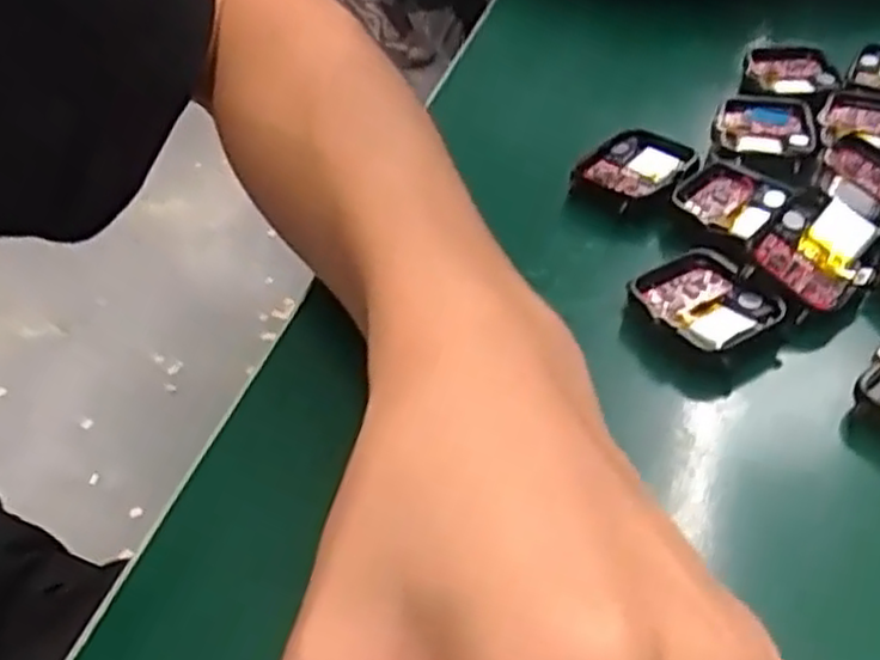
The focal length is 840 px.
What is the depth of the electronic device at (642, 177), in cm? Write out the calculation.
Edge pixels: (571, 191), (699, 157)
Actual size ≈ 5.0 cm
Size in the image = √((699 - 571)² + (191 - 157)²) = 132 px
Depth = focal length × actual size / size in the image = 840 × 5.0 / 132 = 31.8 cm
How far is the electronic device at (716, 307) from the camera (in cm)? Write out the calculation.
Edge pixels: (627, 286), (786, 309)
Actual size ≈ 5.1 cm
Size in the image = √((786 - 627)² + (309 - 286)²) = 161 px
Depth = focal length × actual size / size in the image = 840 × 5.1 / 161 = 26.6 cm
